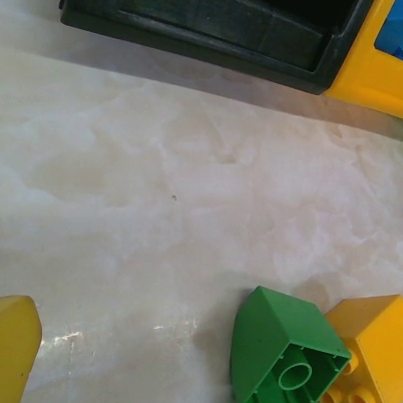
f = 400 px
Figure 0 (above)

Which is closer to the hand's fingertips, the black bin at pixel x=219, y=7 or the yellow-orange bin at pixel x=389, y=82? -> The black bin
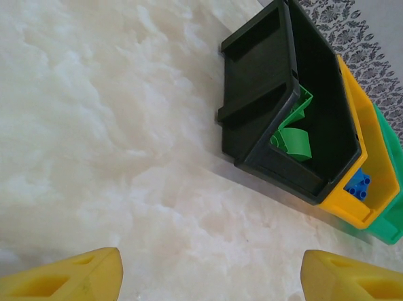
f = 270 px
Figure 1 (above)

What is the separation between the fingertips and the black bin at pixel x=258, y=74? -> 175 mm
